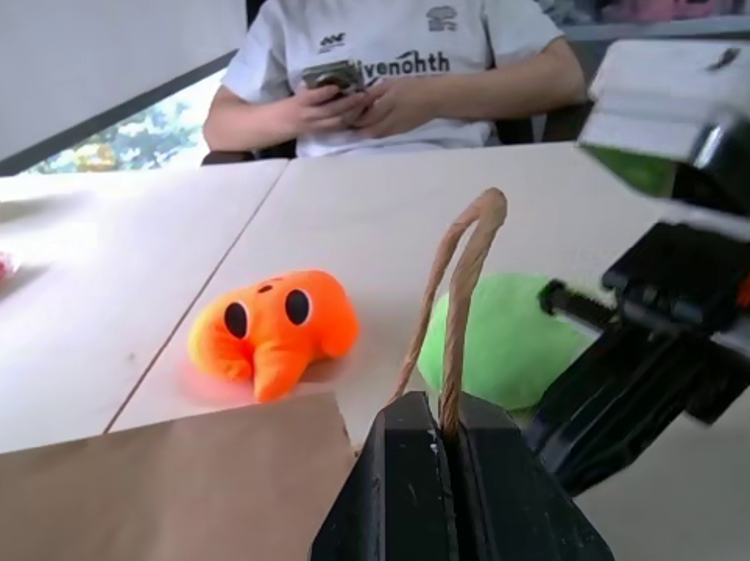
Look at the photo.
[request] In the picture, is moving to the green toy seen at column 518, row 348 from the centre a move towards or away from the right edge?
A: away from
B: towards
[reply] B: towards
[request] For the orange plush toy seen at column 262, row 332 to have a larger x coordinate than the green toy seen at column 518, row 348, which way must the x-axis increase across the image: right or left?
A: right
B: left
[reply] B: left
[request] Compared with the left side of the image, does the right side show less or more of the orange plush toy seen at column 262, row 332?
A: more
B: less
[reply] B: less
